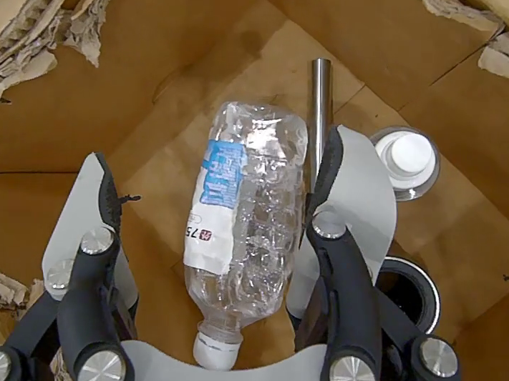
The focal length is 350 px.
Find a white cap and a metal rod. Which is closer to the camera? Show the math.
White cap: at (214, 354), depth ~ 23.0 cm
Metal rod: at (322, 103), depth ~ 25.9 cm
Comparison: 23.0 < 25.9
Closer to the camera: white cap
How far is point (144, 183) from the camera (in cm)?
30.6
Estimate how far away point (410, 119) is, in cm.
24.1
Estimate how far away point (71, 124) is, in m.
0.23
